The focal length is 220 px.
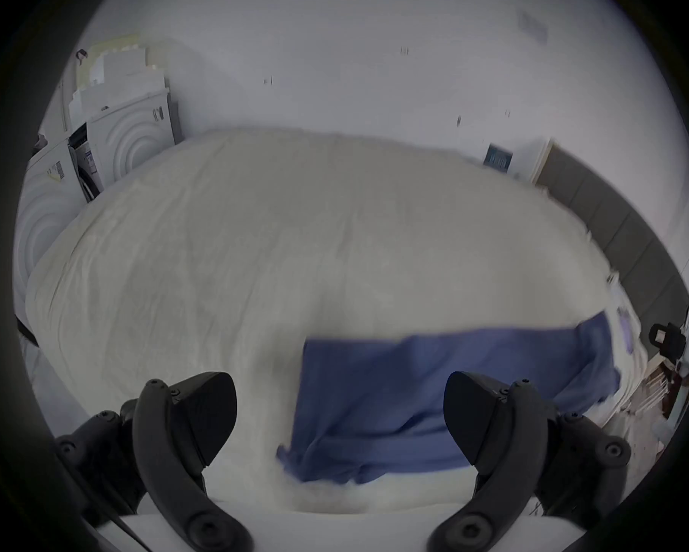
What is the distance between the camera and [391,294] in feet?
0.887

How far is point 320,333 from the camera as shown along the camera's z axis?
22.6 cm

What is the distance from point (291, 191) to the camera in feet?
1.320

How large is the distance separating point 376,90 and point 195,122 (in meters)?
1.045

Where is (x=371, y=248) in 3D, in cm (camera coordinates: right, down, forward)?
(4.0, -4.1, 31.9)

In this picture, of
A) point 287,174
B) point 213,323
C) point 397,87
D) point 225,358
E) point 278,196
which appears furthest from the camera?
point 397,87

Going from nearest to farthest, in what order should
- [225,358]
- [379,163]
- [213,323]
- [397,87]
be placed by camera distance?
[225,358] → [213,323] → [379,163] → [397,87]

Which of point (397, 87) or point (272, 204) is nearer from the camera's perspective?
point (272, 204)

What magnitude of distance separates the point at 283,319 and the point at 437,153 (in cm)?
93.9

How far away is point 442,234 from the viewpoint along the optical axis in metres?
0.366

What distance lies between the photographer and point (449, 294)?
28.2 cm

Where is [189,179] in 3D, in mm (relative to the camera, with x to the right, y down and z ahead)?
(-406, -252, 431)

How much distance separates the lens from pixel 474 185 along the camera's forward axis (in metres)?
0.575

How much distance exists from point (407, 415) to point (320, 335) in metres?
0.124

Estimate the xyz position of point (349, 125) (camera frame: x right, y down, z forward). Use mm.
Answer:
(29, -744, 897)

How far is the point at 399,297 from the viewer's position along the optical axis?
269mm

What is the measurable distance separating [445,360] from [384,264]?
6.03 inches

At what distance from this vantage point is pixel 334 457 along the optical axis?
147 mm

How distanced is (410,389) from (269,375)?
0.469ft

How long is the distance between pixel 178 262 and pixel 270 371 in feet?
0.728

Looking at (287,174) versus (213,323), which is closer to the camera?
(213,323)

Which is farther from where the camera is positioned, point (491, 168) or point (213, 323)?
point (491, 168)

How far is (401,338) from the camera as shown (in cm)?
23.3
